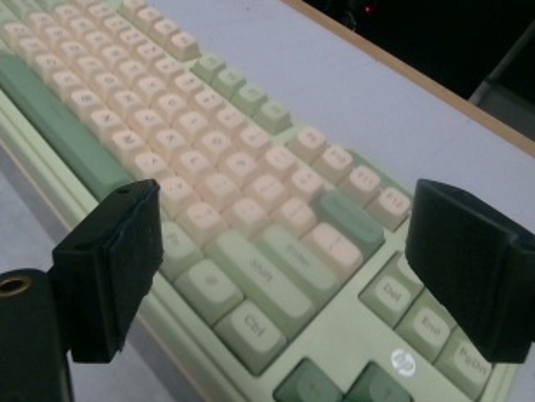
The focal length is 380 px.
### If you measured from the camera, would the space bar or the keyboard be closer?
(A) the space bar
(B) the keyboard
(B)

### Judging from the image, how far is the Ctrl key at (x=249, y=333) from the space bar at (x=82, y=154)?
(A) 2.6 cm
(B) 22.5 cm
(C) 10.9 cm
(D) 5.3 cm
(C)

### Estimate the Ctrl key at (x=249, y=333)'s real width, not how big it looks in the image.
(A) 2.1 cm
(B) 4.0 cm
(A)

